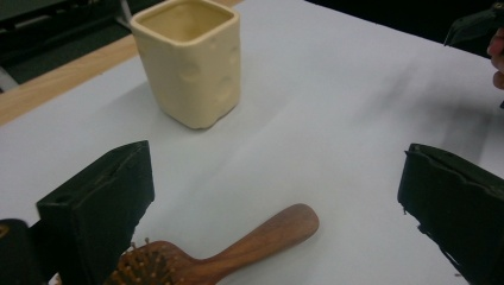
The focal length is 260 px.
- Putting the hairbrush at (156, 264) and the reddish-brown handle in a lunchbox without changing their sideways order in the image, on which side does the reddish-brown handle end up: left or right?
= right
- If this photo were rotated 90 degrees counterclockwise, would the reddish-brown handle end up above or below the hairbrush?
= above
